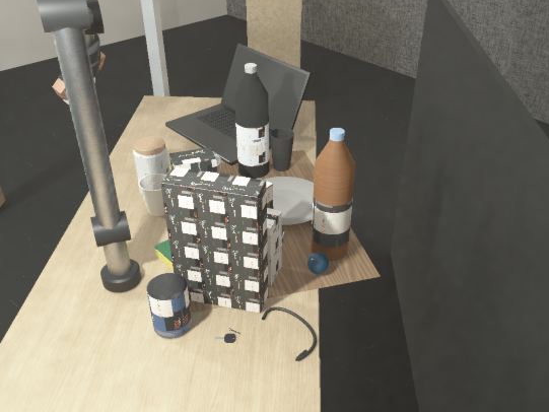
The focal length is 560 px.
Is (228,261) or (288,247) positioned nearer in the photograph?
(228,261)

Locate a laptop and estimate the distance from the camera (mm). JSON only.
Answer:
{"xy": [221, 116], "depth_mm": 1881}

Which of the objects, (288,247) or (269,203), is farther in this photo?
(288,247)

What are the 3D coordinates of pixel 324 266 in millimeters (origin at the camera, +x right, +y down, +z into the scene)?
(109, 132, 1225)

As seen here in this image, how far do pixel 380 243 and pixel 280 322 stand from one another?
1403 mm

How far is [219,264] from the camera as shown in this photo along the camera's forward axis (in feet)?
3.638

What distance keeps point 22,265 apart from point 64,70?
1.659 meters

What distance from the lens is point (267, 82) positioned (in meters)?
1.817

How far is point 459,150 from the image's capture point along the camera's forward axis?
1388 mm

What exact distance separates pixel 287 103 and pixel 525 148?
911 mm

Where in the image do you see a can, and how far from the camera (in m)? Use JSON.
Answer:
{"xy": [169, 304], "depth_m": 1.052}

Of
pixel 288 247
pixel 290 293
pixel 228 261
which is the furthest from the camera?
pixel 288 247

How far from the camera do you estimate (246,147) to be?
1.534 metres

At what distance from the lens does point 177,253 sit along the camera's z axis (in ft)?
3.681

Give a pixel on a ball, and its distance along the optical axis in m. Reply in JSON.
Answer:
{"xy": [318, 263], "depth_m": 1.222}

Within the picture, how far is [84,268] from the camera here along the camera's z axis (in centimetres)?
127.9

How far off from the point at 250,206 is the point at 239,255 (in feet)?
0.393

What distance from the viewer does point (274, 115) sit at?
1.797m

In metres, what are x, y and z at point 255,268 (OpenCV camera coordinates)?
(-0.037, 0.121, 1.090)

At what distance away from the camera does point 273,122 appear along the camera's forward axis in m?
1.800
